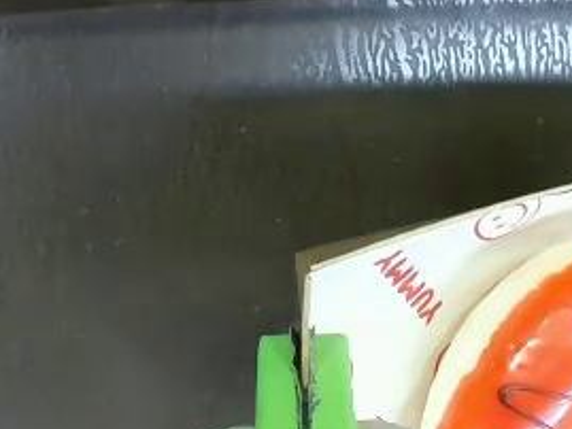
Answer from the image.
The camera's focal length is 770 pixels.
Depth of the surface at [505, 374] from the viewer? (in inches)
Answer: approximately 6.4 in
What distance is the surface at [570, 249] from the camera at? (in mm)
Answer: approximately 170 mm
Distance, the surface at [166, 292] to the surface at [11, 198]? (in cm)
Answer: approximately 5.4 cm
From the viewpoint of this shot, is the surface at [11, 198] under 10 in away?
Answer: yes
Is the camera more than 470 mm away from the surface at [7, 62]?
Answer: no
